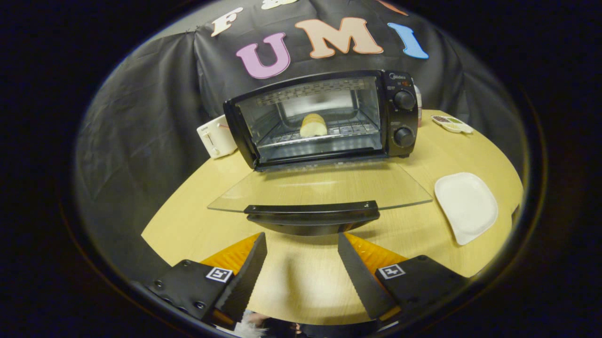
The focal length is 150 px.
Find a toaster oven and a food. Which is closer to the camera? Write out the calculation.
Toaster oven: pixel (400, 118), depth ≈ 21.6 cm
Food: pixel (313, 125), depth ≈ 27.3 cm
Comparison: 21.6 < 27.3
Closer: toaster oven
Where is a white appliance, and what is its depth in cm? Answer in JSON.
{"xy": [216, 135], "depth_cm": 49.7}
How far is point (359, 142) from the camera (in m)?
0.309
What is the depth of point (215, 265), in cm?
7.3
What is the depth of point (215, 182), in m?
0.410
